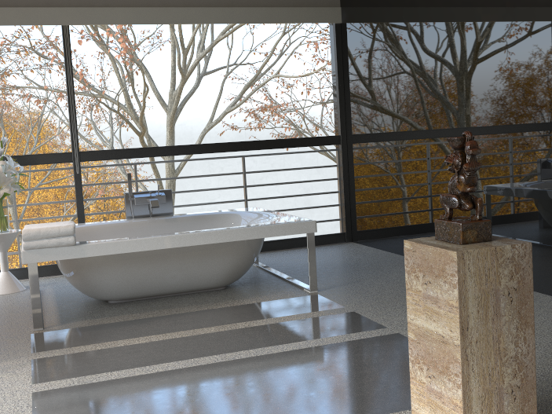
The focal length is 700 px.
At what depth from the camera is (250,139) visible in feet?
27.6

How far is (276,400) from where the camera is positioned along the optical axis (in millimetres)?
2926

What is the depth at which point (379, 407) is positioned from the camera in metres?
2.79

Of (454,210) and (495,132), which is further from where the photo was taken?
(454,210)

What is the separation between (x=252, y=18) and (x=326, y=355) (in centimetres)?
398

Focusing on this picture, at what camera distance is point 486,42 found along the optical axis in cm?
478

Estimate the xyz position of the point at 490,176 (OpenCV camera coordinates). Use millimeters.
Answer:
(1489, -214, 4878)

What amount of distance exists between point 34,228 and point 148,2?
2810mm

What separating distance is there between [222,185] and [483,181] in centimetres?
392

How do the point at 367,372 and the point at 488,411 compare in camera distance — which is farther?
the point at 367,372

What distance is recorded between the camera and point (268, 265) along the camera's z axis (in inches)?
238

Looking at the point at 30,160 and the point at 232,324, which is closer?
the point at 232,324

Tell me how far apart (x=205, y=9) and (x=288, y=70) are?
2535mm

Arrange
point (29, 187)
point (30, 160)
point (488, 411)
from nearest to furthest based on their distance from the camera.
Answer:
point (488, 411) → point (30, 160) → point (29, 187)

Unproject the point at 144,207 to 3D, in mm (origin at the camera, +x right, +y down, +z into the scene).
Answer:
(-1107, 0, 5814)

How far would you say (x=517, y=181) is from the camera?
182 inches

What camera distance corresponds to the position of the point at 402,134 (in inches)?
234

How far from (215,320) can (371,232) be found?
2.73 metres

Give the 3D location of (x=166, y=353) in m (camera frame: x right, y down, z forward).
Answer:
(-0.58, 0.77, 3.65)

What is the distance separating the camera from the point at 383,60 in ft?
20.1

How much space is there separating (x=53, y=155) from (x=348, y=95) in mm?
2857

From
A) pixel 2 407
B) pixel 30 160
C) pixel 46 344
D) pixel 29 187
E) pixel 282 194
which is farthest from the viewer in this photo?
pixel 29 187

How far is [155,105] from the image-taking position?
7975 mm
